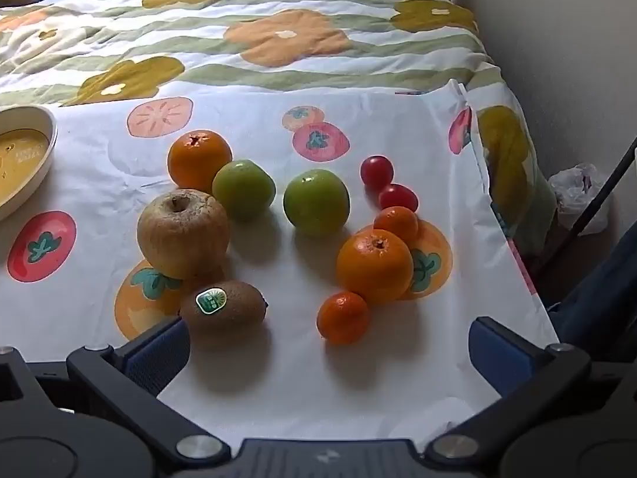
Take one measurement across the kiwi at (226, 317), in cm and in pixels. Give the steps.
True span ≈ 3.9 cm
Edge pixels: (212, 284), (235, 336)
Apparent span = √((235 - 212)² + (336 - 284)²) = 57 px
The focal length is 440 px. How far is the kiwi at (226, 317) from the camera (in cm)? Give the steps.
Depth = focal length × true span / apparent span = 440 × 3.9 / 57 = 30.1 cm
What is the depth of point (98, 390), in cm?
6.9
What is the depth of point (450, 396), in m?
0.28
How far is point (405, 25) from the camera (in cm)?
98.5
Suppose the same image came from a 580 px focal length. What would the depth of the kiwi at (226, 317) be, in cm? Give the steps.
Depth = focal length × true span / apparent span = 580 × 3.9 / 57 = 39.7 cm
